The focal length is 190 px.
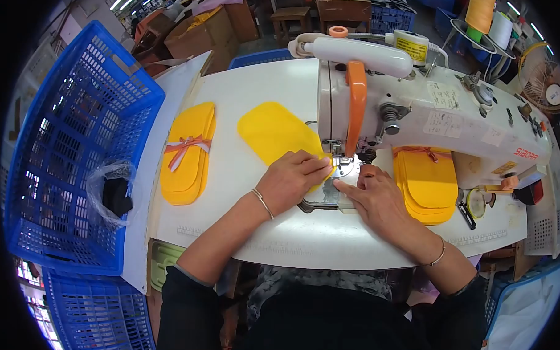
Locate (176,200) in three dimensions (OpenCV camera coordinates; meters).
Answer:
(-0.242, 0.058, 0.390)

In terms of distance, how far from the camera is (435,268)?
0.197 m

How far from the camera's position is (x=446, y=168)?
0.819ft

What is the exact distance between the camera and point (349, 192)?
0.963 feet

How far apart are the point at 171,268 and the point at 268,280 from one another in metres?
0.288

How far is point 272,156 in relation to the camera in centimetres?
37.1

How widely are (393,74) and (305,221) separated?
0.271 meters

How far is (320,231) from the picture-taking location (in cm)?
31.0

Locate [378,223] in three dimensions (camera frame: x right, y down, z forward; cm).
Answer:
(14.6, 7.2, 24.9)

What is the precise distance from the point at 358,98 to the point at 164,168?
17.32 inches

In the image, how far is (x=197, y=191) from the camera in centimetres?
38.0

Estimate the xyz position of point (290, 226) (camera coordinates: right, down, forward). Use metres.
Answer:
(0.018, 0.091, 0.325)

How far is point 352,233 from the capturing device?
0.969 ft

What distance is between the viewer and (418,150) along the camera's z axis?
0.897 ft

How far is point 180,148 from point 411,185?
48.7 cm

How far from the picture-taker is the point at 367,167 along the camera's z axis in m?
0.205

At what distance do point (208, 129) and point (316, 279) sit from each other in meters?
0.474
